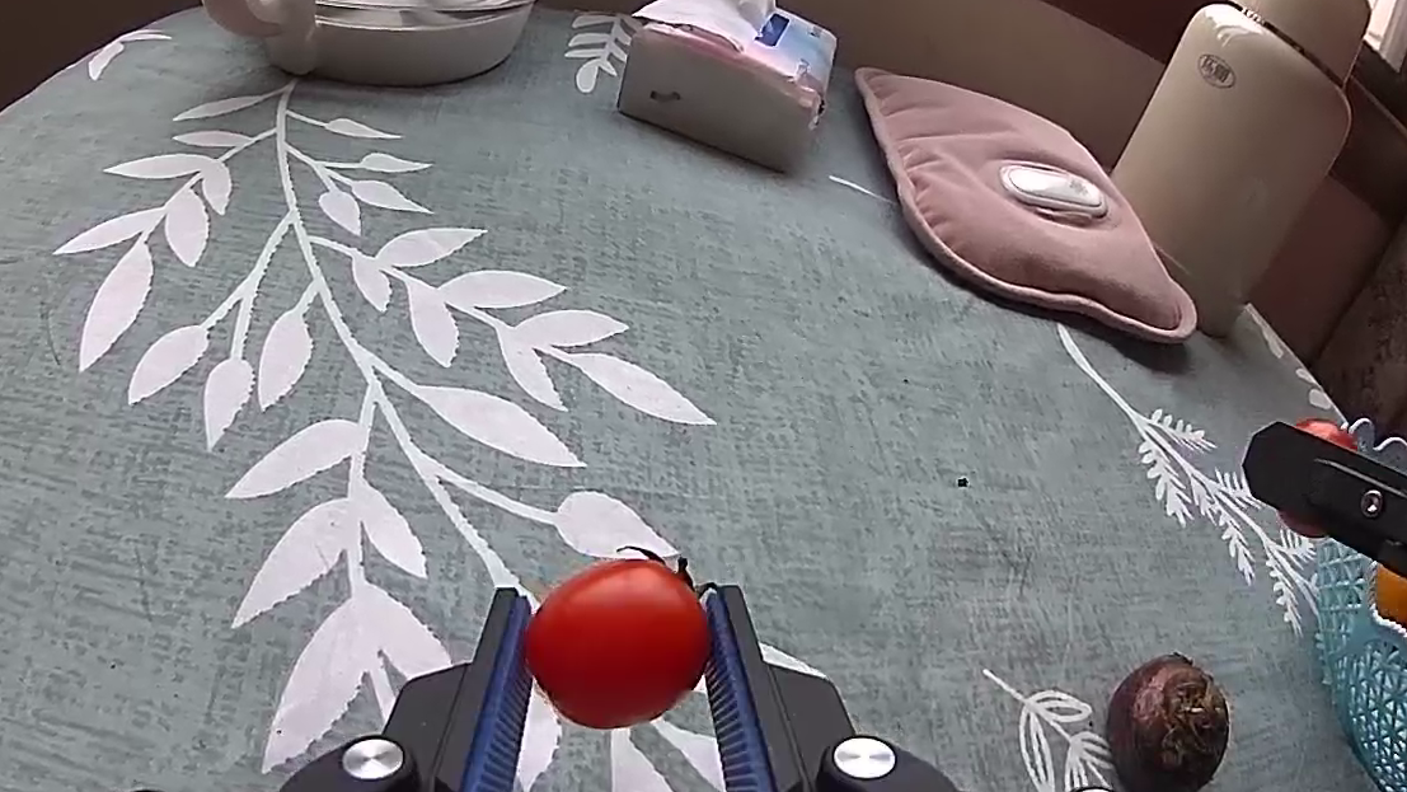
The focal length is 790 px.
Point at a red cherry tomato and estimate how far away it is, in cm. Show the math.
Position in the image: (622, 641)
Opposite edges: (540, 685), (700, 601)
Apparent size = √((700 - 540)² + (685 - 601)²) = 181 px
Real size ≈ 2.6 cm
Depth = focal length · real size / apparent size = 790 · 2.6 / 181 = 11.3 cm
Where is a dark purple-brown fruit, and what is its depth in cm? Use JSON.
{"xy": [1166, 716], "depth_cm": 15.3}
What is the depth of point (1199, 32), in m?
0.321
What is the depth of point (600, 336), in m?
0.236
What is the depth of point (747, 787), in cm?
7.8
